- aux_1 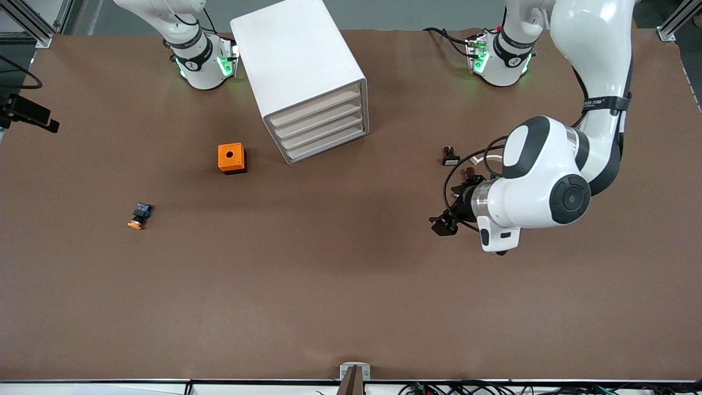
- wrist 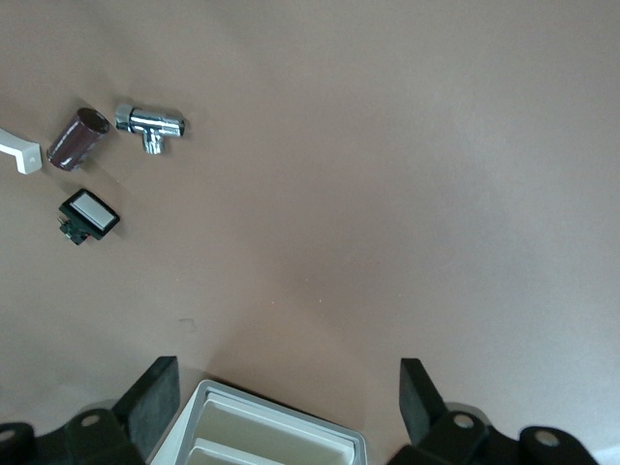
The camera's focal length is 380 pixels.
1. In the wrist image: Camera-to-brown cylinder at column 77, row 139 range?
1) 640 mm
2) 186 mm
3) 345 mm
3
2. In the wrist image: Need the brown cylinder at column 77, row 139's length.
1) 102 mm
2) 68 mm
2
